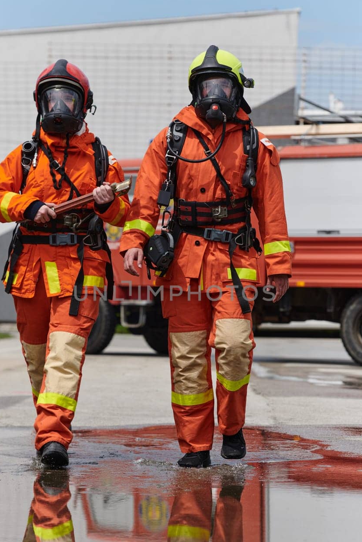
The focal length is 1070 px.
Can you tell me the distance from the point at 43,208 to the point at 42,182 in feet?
0.91

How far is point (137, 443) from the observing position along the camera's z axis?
5.84 metres

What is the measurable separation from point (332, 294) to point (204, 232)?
27.3 feet

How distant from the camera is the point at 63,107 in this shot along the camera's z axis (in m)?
5.27

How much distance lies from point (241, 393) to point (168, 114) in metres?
16.7

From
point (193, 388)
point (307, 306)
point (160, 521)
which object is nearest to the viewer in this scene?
point (160, 521)

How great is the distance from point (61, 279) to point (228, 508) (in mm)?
1611

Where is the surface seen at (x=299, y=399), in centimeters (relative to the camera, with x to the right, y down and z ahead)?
(95, 102, 849)

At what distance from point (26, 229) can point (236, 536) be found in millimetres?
2213

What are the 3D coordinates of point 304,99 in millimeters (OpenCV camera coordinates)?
(1772, -2475, 15430)

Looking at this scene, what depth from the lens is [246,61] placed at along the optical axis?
71.0 ft

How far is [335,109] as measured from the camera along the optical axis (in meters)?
18.5

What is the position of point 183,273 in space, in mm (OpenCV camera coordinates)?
(12, 10, 5044)

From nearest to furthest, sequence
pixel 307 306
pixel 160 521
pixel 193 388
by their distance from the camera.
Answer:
1. pixel 160 521
2. pixel 193 388
3. pixel 307 306

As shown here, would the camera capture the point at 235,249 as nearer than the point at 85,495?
No

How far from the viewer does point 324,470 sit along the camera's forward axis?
4919 millimetres

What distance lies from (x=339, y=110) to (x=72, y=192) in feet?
45.0

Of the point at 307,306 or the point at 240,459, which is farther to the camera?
the point at 307,306

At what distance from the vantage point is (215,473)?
483cm

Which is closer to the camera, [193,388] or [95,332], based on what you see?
[193,388]

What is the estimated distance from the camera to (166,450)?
18.3 feet

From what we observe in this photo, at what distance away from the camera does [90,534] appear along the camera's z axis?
3.62m

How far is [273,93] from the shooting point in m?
20.9
